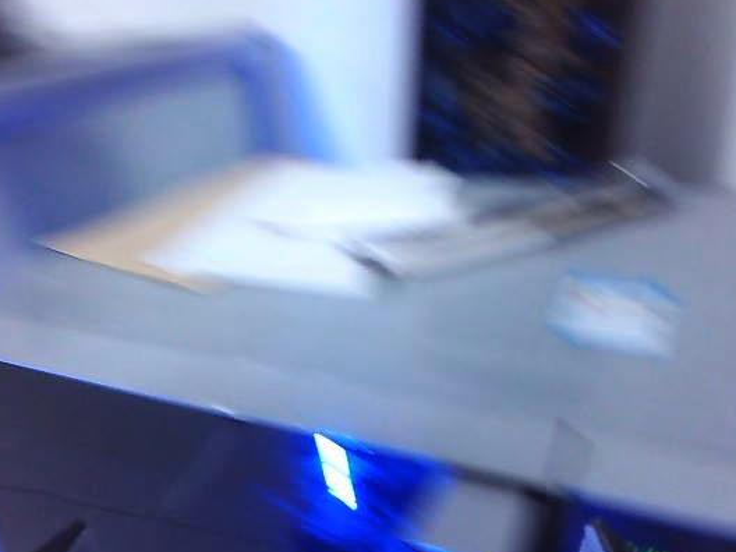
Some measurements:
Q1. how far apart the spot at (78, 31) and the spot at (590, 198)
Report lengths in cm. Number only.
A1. 97.1

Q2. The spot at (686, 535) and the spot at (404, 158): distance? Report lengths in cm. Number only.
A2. 54.6

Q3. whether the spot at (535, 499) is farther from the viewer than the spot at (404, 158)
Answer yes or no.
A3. no

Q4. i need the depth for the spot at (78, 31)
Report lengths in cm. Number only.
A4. 107.1

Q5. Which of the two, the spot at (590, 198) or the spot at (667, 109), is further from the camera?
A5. spot at (667, 109)

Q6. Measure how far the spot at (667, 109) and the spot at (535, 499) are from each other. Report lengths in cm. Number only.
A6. 60.1

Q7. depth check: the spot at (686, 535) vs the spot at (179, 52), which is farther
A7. spot at (179, 52)

